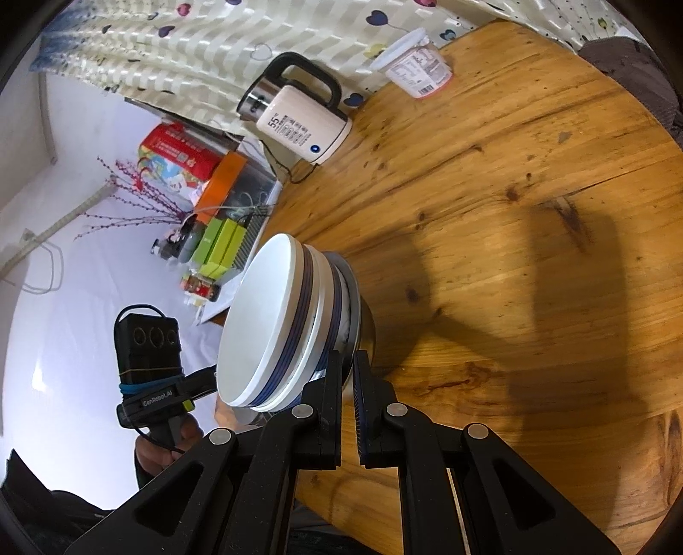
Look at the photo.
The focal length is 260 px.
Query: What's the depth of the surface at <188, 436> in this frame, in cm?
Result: 20.5 cm
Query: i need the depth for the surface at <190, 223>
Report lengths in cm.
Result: 74.1 cm
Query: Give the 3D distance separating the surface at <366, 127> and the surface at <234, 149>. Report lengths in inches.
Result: 23.4 in
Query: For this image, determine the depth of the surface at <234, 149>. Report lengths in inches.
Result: 31.3 in
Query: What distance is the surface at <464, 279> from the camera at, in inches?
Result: 6.7 in
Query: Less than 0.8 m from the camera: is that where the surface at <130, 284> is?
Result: no
